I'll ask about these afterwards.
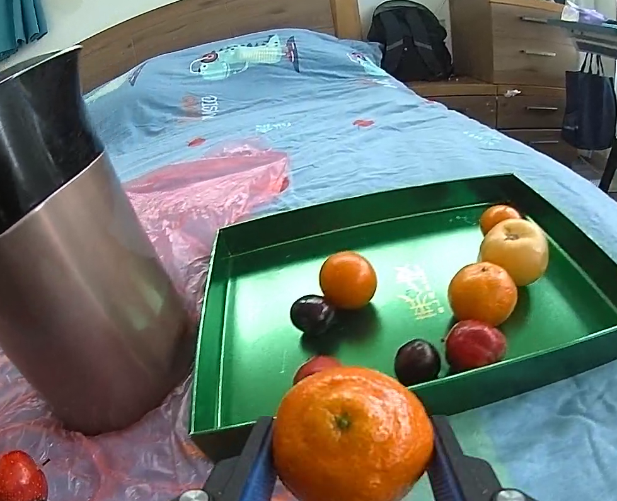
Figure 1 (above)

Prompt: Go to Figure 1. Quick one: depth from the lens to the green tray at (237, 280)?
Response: About 332 millimetres.

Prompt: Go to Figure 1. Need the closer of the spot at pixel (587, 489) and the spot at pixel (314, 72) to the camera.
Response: The spot at pixel (587, 489).

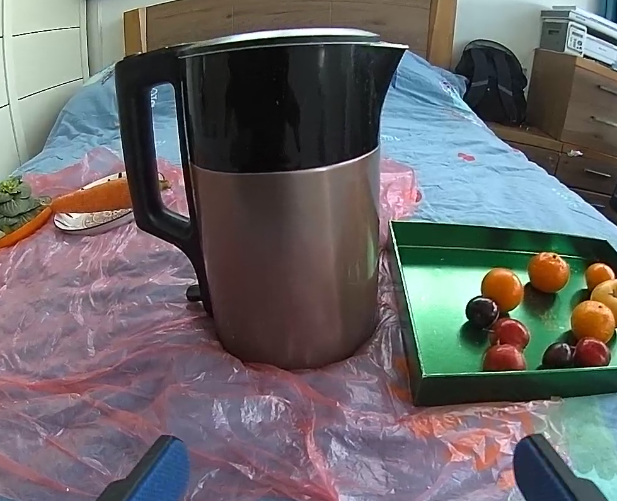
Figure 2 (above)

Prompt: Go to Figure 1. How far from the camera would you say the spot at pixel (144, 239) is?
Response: About 251 millimetres.

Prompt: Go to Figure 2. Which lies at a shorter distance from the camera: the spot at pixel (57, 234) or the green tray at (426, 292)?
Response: The green tray at (426, 292).

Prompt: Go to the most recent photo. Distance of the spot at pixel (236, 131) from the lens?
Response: About 209 millimetres.

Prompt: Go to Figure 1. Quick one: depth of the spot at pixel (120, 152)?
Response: About 975 millimetres.

